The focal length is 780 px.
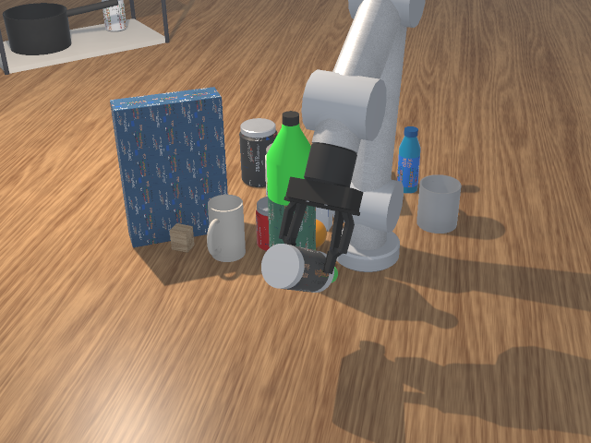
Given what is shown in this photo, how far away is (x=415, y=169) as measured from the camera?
1.704 meters

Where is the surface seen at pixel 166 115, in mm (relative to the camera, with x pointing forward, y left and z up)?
(1437, 238, 195)

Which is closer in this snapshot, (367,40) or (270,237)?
(367,40)

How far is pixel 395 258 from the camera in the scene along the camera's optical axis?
1.483m

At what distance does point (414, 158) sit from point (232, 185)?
0.416 m

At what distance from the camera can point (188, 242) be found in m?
1.529

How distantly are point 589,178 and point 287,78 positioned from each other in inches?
38.09

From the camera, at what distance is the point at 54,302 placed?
140.0 centimetres

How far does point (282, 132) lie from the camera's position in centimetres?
134.2

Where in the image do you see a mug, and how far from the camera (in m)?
[439, 206], 1.552 m

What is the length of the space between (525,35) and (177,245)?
171.6 centimetres

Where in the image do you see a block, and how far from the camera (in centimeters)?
[182, 237], 151.8 centimeters

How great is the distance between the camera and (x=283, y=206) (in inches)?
54.37

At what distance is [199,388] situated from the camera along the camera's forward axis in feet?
3.952

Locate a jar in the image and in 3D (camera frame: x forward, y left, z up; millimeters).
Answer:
[255, 149], at (1710, 88, 157)

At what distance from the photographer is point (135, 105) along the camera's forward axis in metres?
1.421

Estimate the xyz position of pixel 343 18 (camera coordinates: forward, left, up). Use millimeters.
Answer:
(2893, -177, 756)

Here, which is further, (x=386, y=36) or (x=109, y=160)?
(x=109, y=160)

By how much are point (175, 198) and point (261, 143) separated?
0.881 ft

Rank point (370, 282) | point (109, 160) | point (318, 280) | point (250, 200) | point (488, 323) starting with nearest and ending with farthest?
point (318, 280) → point (488, 323) → point (370, 282) → point (250, 200) → point (109, 160)
